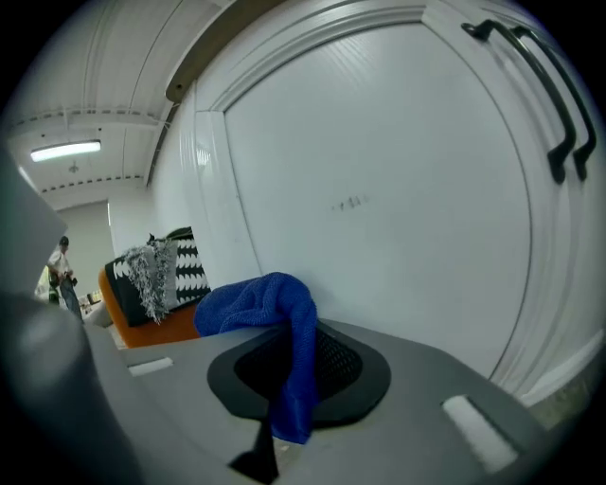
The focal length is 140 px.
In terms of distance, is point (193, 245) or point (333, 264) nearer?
point (333, 264)

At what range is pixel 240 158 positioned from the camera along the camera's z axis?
9.9cm

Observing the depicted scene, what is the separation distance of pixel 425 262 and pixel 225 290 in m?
0.13

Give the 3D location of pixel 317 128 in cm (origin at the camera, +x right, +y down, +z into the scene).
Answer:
(0.8, -6.9, 7.1)

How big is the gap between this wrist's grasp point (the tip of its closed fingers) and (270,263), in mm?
43

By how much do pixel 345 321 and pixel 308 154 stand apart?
0.11 m

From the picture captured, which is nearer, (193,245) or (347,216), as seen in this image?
(347,216)

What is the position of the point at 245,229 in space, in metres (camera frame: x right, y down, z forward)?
(-0.047, -0.012, 0.109)

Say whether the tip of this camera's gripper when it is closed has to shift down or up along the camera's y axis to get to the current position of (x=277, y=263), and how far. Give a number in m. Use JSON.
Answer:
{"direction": "up", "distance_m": 0.039}

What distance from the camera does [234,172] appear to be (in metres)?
0.10

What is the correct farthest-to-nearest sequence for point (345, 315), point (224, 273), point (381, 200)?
1. point (224, 273)
2. point (345, 315)
3. point (381, 200)

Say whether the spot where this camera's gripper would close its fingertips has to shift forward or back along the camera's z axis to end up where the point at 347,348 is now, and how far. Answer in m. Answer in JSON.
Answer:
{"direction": "back", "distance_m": 0.043}

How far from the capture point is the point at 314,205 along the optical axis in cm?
8.2

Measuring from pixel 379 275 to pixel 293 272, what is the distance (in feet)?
0.18

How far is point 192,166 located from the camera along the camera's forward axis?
12.8 centimetres

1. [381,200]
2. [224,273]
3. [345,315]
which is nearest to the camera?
[381,200]

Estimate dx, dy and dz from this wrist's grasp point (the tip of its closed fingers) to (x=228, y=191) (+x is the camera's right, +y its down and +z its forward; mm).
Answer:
(-57, -98, 3)

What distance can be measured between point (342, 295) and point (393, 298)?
1.21 inches

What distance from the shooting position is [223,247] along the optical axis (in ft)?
0.41

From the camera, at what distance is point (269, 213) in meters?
0.10

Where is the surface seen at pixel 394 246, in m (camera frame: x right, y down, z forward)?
(0.047, 0.001, 0.067)

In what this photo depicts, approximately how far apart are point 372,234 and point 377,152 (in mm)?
42

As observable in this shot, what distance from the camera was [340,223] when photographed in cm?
7.8

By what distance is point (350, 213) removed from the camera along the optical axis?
0.243ft

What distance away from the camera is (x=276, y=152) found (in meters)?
0.09

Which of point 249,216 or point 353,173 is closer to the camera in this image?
point 353,173

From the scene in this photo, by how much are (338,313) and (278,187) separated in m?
0.09
